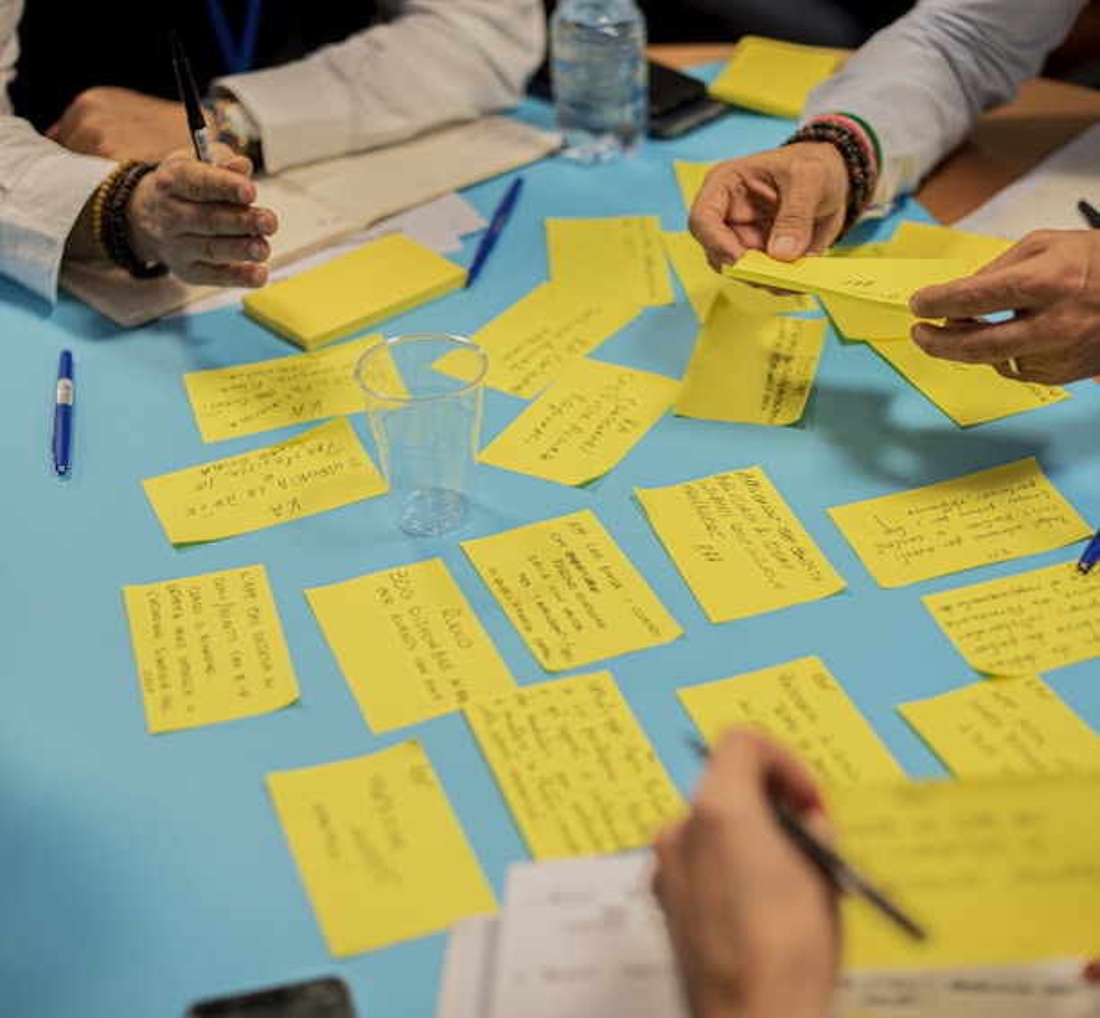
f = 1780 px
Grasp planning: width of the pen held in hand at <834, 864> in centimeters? 1.0 centimetres
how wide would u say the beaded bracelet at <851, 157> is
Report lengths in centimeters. 6.4 centimetres
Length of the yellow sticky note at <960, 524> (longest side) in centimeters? 12.4 centimetres
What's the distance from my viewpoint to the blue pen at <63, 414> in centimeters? 105.2 centimetres
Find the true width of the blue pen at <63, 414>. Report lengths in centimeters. 0.9 centimetres
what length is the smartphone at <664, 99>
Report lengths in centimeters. 15.3 centimetres
